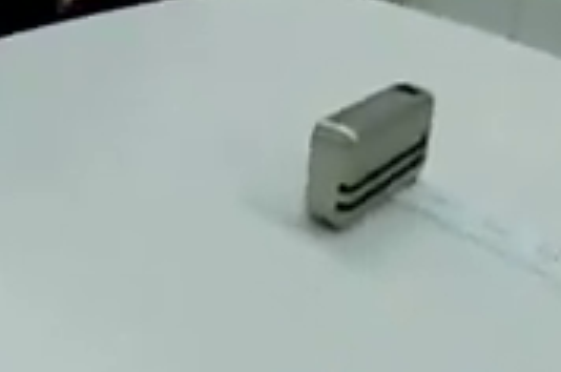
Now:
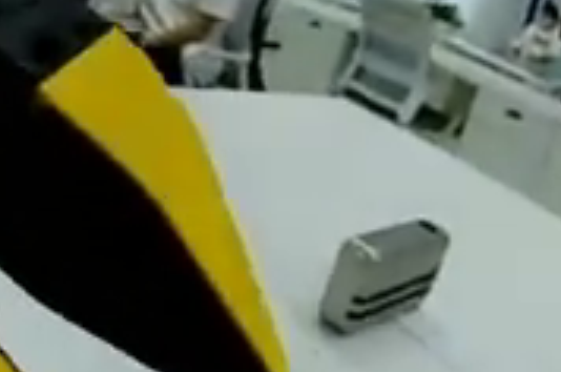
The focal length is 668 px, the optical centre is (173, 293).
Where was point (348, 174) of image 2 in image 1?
[308, 56]
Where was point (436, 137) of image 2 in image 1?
out of view
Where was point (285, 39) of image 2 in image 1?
out of view
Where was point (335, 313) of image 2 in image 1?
[323, 208]
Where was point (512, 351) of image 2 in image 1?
[526, 207]
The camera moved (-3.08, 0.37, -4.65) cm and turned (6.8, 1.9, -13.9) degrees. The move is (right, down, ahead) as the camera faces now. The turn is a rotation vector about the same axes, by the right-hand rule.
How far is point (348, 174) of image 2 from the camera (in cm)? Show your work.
Match in image 1: (308, 56)
Lens distortion: too large to triangulate
Estimated depth ≈ 77.2 cm
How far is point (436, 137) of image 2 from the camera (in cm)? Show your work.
Match in image 1: out of view, so can't triangulate
Estimated depth ≈ 263.7 cm
